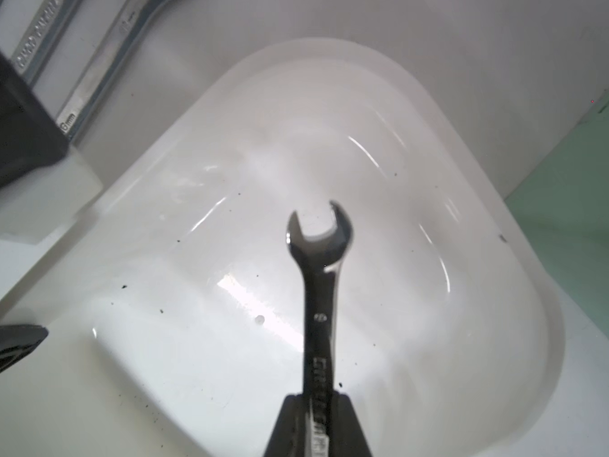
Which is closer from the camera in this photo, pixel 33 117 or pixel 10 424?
pixel 33 117

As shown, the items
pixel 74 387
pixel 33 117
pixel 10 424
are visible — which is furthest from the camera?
pixel 74 387

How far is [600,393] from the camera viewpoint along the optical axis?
0.631 feet

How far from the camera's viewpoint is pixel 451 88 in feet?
0.544

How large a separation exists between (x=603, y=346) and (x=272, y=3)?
0.892 feet

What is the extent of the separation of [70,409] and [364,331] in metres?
0.171

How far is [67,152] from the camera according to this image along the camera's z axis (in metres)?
0.080

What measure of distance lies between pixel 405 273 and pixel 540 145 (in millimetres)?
100

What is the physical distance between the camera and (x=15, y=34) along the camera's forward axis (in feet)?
0.543

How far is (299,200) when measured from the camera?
0.168 m

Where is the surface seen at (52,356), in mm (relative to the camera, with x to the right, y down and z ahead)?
(-140, 67, 167)

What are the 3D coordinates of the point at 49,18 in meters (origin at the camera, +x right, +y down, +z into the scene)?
(-0.135, -0.103, 0.164)

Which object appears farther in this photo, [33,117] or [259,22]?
[259,22]

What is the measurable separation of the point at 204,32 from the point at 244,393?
198mm

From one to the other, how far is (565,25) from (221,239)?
0.213 metres

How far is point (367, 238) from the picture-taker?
6.60 inches

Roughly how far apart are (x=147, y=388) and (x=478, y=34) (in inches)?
10.74

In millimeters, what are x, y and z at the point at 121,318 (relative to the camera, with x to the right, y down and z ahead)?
(-113, 52, 185)

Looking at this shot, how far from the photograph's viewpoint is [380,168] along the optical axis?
0.537 ft

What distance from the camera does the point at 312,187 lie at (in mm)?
166

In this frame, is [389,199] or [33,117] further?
[389,199]

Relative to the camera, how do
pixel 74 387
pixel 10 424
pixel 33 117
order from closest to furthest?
pixel 33 117 → pixel 10 424 → pixel 74 387

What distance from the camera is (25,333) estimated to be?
13.6 centimetres
